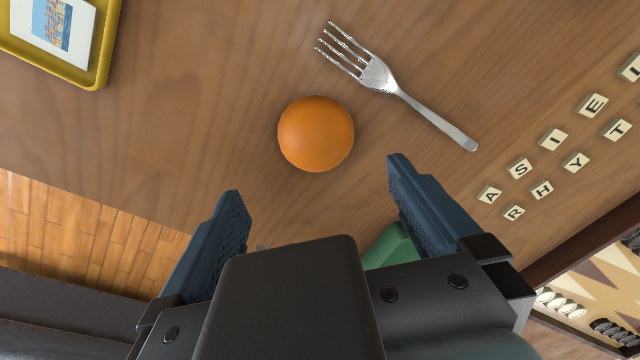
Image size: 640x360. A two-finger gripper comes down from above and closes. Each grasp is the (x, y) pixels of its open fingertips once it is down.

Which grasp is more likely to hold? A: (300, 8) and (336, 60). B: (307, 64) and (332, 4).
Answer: B

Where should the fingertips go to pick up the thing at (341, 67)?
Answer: [[317, 65], [347, 18]]

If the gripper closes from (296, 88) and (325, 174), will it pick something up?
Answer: Yes

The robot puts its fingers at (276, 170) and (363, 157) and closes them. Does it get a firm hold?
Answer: No

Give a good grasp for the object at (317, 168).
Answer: [[269, 139], [363, 127]]

